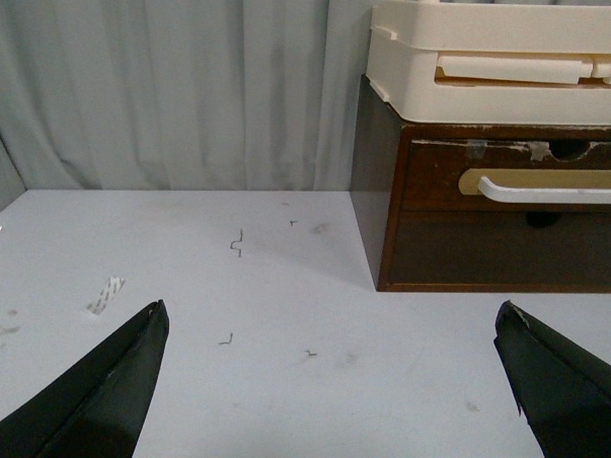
axial distance tip to the drawer at (447, 250) ... 309 millimeters
the drawer at (447, 250) left or right of hand ... right
